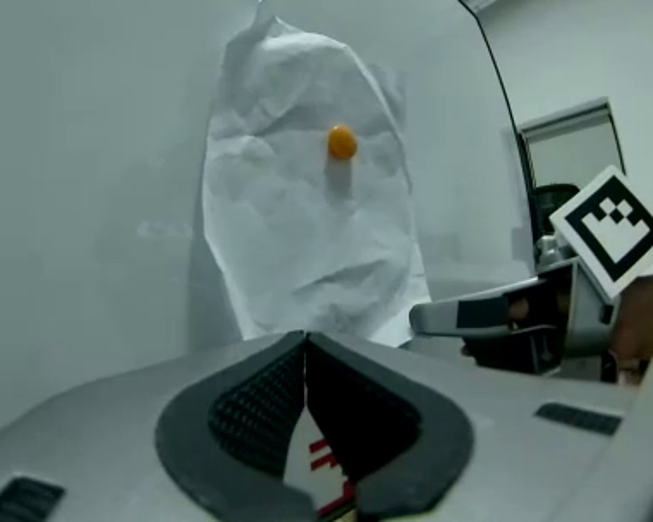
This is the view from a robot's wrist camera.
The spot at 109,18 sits 3.5 in from the camera.
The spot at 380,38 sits 9.5 in from the camera.
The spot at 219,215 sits 6.0 in from the camera.
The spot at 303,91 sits 7.1 in from the camera.
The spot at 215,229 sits 5.9 in from the camera.
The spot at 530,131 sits 64.3 in from the camera.
